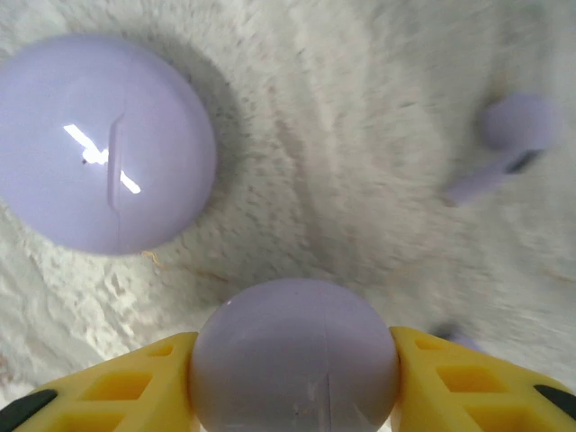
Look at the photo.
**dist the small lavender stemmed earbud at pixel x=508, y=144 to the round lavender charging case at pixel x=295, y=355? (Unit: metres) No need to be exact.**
approx 0.08 meters

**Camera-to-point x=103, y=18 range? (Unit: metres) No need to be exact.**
About 0.08 meters.

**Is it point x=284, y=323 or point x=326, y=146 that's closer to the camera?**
Point x=284, y=323 is in front.

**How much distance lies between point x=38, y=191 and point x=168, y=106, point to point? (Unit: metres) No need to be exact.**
Somewhere around 0.03 meters.

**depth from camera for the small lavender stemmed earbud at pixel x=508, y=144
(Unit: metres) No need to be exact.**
Roughly 0.09 meters from the viewpoint.

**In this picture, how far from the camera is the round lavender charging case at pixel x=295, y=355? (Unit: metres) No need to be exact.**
Roughly 0.07 meters.

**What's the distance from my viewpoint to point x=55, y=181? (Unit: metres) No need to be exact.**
The depth is 0.07 meters.

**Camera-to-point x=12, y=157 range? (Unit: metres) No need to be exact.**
Point x=12, y=157 sits about 0.07 meters away.

